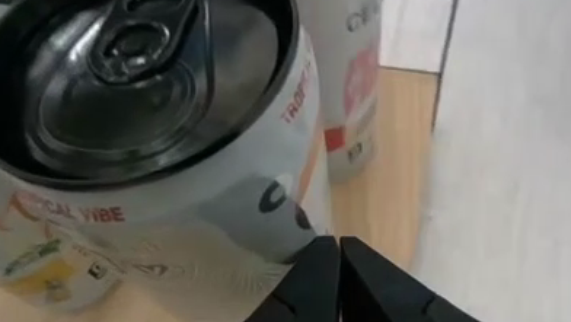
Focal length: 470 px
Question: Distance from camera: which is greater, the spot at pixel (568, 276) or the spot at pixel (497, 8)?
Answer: spot at pixel (497, 8)

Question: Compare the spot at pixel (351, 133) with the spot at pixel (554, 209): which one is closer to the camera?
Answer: spot at pixel (351, 133)

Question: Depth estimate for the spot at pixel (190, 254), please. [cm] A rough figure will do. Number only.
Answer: 10

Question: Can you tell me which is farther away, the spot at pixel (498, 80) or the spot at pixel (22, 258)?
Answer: spot at pixel (498, 80)

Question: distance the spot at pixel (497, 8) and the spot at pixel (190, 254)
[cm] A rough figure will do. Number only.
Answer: 35

